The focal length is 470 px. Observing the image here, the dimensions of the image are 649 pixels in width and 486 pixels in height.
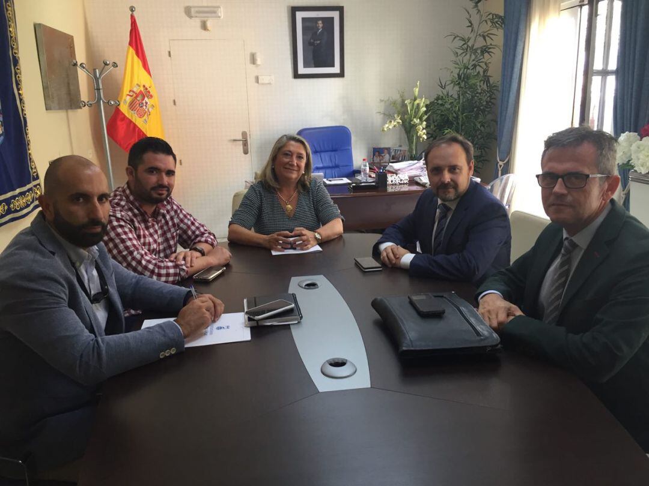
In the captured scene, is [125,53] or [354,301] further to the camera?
[125,53]

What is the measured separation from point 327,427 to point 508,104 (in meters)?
4.33

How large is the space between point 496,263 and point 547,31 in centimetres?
303

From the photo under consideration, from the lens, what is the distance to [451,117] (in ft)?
15.6

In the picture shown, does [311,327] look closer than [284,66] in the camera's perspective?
Yes

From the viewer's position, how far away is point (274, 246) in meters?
2.26

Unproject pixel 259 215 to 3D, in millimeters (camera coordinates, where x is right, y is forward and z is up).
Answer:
(-360, 2625, 151)

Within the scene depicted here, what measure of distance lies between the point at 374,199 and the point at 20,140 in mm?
2369

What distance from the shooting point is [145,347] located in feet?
3.91

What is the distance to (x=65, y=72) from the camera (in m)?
3.67

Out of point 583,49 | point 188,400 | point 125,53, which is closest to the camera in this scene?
point 188,400

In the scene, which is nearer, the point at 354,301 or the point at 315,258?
the point at 354,301

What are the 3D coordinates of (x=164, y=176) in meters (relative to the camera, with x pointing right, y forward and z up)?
(-0.69, 2.04, 0.28)

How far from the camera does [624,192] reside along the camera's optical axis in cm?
303

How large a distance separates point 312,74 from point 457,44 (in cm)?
163

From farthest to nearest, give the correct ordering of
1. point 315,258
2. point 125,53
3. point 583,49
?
point 125,53 → point 583,49 → point 315,258

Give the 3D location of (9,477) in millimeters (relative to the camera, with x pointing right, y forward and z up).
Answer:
(-756, 1139, -563)

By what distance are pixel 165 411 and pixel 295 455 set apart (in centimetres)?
32

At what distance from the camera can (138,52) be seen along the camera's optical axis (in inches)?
173

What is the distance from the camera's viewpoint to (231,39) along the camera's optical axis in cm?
480

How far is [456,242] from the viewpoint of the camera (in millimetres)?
2035

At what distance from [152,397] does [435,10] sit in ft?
16.9

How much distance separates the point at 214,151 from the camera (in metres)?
5.05
